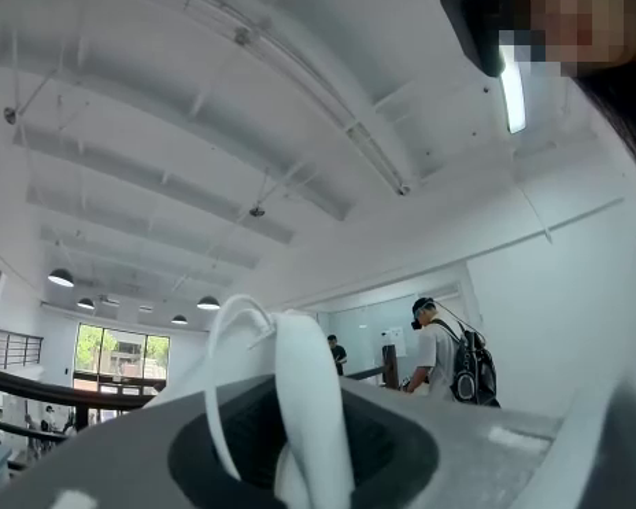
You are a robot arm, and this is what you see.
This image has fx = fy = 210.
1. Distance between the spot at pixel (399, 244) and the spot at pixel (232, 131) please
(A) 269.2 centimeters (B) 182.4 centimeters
A
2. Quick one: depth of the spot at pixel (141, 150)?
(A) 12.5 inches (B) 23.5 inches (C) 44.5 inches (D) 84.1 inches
D
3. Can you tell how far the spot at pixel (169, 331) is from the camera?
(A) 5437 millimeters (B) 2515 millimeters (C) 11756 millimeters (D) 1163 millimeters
A
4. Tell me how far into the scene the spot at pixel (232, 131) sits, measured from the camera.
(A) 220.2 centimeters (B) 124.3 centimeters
A
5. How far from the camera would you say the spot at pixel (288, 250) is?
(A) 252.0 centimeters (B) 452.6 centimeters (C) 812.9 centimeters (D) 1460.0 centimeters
B
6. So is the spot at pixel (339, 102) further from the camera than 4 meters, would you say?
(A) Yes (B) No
B
